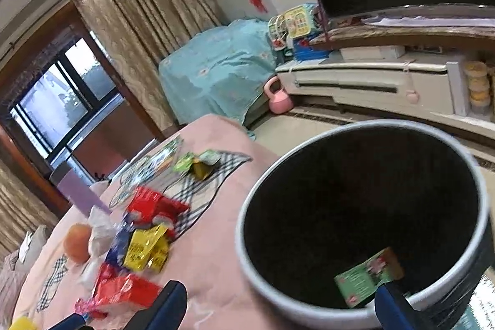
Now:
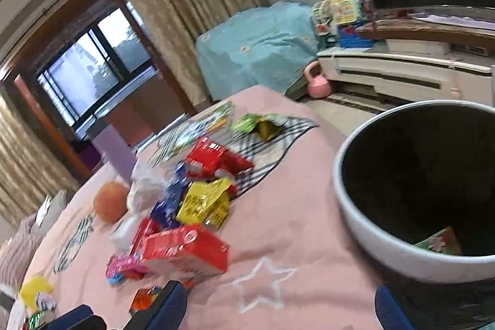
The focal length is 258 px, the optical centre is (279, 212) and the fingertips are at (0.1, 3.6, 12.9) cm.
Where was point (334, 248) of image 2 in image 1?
[241, 293]
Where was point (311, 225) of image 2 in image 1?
[226, 269]
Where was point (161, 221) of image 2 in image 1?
[116, 265]
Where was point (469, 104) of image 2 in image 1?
[391, 124]
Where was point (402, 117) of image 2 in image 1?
[319, 148]
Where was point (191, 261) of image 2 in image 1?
[133, 306]
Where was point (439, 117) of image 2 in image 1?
[360, 142]
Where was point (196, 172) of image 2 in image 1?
[138, 220]
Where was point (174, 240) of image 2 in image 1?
[118, 288]
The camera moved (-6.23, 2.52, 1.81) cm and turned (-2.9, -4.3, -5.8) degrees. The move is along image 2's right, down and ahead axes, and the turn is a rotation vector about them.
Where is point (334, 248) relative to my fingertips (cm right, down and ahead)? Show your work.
Same point in image 1: (241, 293)
Lens distortion: small
Without the rotation = (241, 293) rotated by (2.9, 4.3, 5.8) degrees = (254, 275)
Parallax in x = 254 − 334 = -80 px
Pixels from centre = 254 − 279 = -25 px
Depth = (focal length × move right − pixels from centre × move ahead) / parallax = (258 × (-6.23) − (-25) × 1.81) / (-80) = (-1607.34 − (-45.25)) / (-80) = -1562.09 / (-80) = 19.5 cm
Right of the camera ≈ 4.3 cm
Down from the camera ≈ 2.8 cm
Offset = (right, down, depth) − fingertips = (4.3, 2.8, 19.5) − (0.1, 3.6, 12.9) = (4.2, -0.8, 6.6) cm
Would the fingertips close on that exact spot? no
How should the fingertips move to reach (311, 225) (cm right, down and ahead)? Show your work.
Same point in image 1: (226, 269)
Lens distortion: small
Without the rotation = (226, 269) rotated by (2.9, 4.3, 5.8) degrees = (242, 250)
Parallax in x = 242 − 311 = -69 px
Pixels from centre = 242 − 279 = -37 px
Depth = (focal length × move right − pixels from centre × move ahead) / parallax = (258 × (-6.23) − (-37) × 1.81) / (-69) = (-1607.34 − (-66.97)) / (-69) = -1540.37 / (-69) = 22.3 cm
Right of the camera = (x − centre x) × depth / focal length = (311 − 279) × 22.3 / 258 = 2.8 cm
Down from the camera = (y − centre y) × depth / focal length = (225 − 212) × 22.3 / 258 = 1.1 cm
Offset = (right, down, depth) − fingertips = (2.8, 1.1, 22.3) − (0.1, 3.6, 12.9) = (2.7, -2.5, 9.4) cm
Would the fingertips close on that exact spot? no
